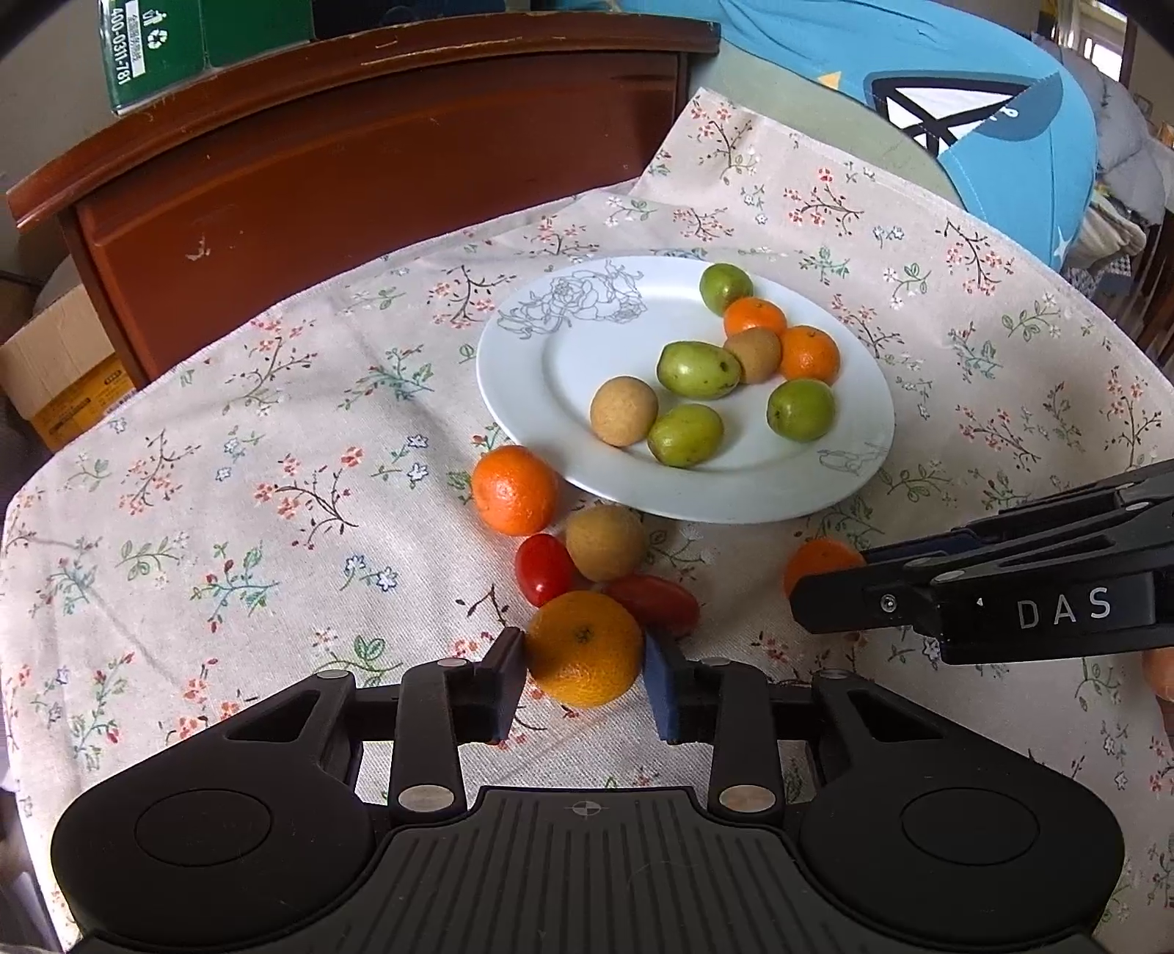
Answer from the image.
Does the left half of the photo contain more or less of the floral cloth at (257, 514) than the right half? more
After a horizontal flip (left swapped with right), which half of the image would the part of the brown wooden cabinet at (366, 183) be in, left or right? right
Does dragging the floral cloth at (257, 514) rightward take it away from the middle of the image? no
In a 1x2 grid whose cells are indexed by decreasing x, which cell contains the brown wooden cabinet at (366, 183), column 0 or column 1? column 1
